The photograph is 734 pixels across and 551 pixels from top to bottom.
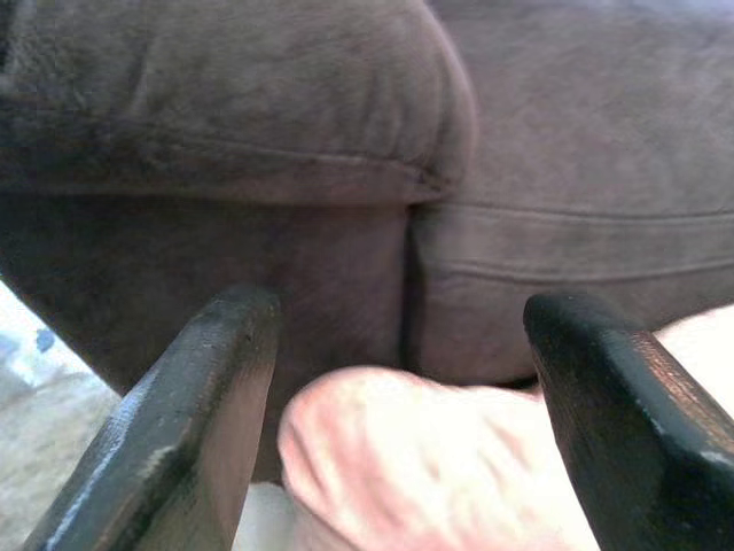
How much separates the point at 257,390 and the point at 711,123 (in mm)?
363

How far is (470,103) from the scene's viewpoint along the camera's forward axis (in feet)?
0.725

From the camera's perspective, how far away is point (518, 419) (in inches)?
11.88

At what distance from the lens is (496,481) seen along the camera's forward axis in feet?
0.918

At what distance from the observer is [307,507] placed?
0.288 m

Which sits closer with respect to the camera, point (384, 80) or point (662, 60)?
point (384, 80)

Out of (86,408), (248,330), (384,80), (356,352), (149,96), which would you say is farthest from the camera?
(86,408)

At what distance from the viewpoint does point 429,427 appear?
29.0 centimetres

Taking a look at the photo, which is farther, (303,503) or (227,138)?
(303,503)

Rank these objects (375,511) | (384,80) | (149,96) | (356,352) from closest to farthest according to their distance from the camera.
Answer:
(149,96) → (384,80) → (375,511) → (356,352)

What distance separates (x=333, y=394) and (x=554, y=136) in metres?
0.218

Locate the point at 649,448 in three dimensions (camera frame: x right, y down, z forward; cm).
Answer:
(3.6, 2.3, 5.9)

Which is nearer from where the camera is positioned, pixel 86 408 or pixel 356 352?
pixel 356 352

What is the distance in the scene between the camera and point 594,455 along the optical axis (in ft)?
0.237

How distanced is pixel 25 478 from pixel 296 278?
1.873 feet

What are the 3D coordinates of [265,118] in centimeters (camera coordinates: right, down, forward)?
(-3.8, -5.4, 16.4)

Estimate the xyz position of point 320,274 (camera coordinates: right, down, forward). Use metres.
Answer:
(-0.031, 0.002, 0.277)

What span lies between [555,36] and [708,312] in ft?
0.795

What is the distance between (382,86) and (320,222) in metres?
0.090

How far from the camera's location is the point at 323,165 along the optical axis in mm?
185

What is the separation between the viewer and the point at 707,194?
30.5cm

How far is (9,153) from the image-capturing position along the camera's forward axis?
0.159 m

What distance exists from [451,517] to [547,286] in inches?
6.04
